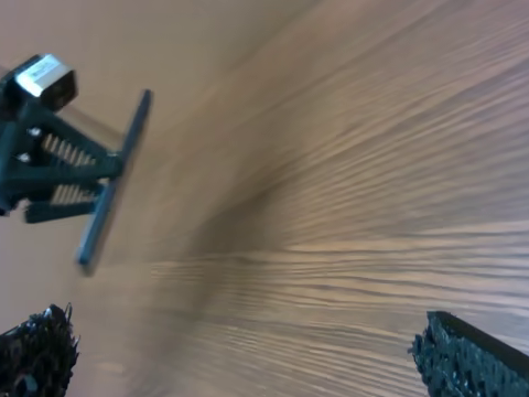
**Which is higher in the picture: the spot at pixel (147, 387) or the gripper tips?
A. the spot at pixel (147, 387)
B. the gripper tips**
B.

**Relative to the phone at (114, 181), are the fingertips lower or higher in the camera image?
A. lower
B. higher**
A.

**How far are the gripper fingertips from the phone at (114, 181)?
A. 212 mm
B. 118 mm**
A.

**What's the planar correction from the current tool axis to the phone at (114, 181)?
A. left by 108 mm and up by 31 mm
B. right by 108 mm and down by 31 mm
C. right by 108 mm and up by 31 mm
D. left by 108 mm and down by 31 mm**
D.

